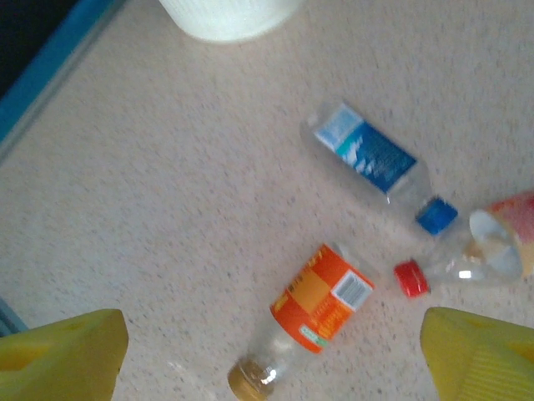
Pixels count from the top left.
The location of the red cap seen at (409, 273): how do I move the blue-labelled bottle seen at (397, 175) there, using the camera's left/right, up/down and forward/back? Report lengths in metres. Positive means right and down and forward. Format: JSON
=> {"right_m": 0.006, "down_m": 0.082, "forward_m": -0.009}
The camera is staying still. Which way should the blue label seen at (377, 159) move so it's centred from side to side in the photo? Format: JSON
=> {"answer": "left"}
The red cap seen at (409, 273) won't move. To reach it, does the blue label go up or down in the image? Format: JSON
=> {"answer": "down"}
